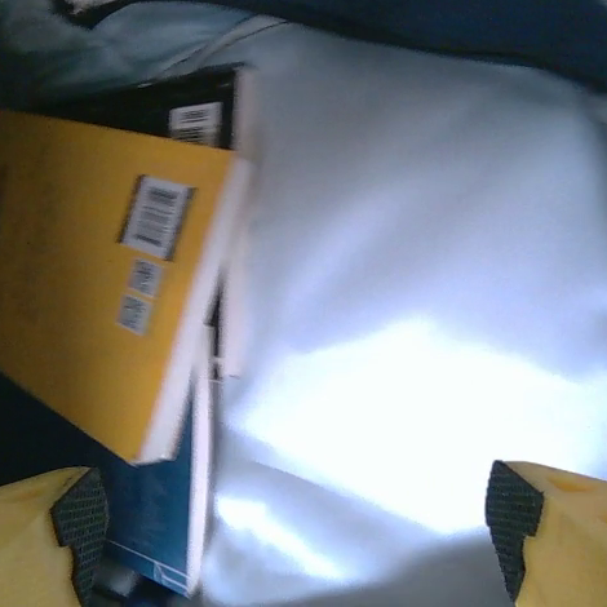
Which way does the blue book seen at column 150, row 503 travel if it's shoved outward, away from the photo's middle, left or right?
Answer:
left
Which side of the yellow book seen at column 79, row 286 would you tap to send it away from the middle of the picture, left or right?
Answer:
right
